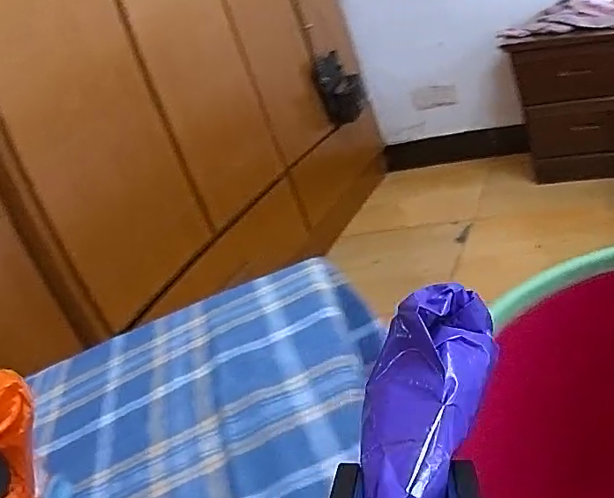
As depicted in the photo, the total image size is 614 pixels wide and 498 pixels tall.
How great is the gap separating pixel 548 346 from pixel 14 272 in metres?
0.94

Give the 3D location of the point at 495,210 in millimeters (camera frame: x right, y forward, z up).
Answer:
(612, 1722, 138)

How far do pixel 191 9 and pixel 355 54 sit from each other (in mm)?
964

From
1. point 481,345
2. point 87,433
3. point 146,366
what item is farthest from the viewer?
point 146,366

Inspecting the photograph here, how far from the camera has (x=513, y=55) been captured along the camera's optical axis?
5.235ft

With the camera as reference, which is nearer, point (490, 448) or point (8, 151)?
point (490, 448)

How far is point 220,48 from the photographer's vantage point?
1.40 metres

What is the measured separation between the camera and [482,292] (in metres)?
1.33

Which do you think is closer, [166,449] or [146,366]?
[166,449]

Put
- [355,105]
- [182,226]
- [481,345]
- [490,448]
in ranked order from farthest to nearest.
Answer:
[355,105], [182,226], [490,448], [481,345]

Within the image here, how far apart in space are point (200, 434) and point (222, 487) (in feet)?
0.18

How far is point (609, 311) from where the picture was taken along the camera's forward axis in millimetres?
285

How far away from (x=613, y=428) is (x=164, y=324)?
0.39 m

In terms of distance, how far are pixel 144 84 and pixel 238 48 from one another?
39.9cm

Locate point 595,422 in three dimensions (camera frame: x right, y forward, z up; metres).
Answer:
(0.190, 0.311, -0.112)

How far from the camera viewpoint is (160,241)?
1.17 meters

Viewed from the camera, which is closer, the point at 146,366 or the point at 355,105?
the point at 146,366

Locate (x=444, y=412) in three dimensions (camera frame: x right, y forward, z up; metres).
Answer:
(0.028, 0.105, -0.033)

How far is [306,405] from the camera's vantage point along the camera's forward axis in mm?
315

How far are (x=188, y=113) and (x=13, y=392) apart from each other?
1197 mm

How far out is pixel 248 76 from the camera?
4.908 ft

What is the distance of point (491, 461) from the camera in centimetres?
26.9

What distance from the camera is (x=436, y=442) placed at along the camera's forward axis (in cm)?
10.1
